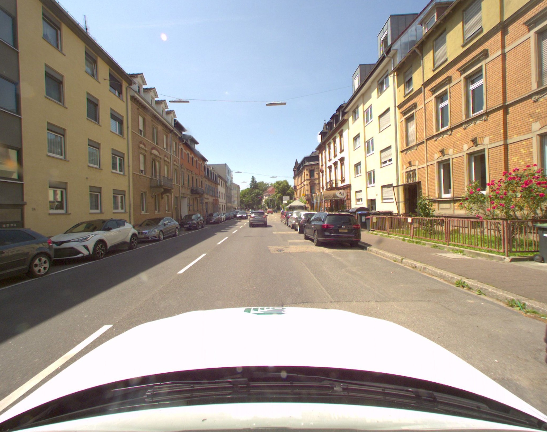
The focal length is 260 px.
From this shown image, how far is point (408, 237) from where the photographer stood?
1159 centimetres

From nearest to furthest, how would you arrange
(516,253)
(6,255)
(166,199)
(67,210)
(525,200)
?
1. (6,255)
2. (516,253)
3. (525,200)
4. (67,210)
5. (166,199)

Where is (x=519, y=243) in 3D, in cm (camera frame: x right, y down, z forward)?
(742, 82, 820)

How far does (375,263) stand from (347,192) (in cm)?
2224

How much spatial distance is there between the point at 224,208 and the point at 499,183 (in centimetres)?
6479

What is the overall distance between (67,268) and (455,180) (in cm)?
1607

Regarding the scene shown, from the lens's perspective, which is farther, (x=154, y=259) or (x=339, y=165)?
(x=339, y=165)

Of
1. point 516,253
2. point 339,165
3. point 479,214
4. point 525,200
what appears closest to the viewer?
point 516,253

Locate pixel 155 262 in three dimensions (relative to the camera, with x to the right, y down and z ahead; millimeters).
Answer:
(-3754, 1458, 8004)

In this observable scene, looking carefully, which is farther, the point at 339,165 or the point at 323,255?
the point at 339,165

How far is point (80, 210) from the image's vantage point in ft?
45.6

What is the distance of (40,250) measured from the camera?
6.72 m

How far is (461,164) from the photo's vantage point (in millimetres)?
12097

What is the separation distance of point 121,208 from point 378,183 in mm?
20217

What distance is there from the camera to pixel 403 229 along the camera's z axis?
38.1 feet

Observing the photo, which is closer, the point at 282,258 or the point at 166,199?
the point at 282,258

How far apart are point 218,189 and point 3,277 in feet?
177

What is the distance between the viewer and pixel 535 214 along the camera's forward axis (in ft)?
28.0

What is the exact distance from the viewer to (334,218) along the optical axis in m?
10.4

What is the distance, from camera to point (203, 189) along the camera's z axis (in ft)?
130

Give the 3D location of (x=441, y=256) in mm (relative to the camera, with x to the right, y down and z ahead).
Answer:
(4788, 1154, 7652)

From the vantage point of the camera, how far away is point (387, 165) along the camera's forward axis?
19.6m

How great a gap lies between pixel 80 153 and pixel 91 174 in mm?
1383
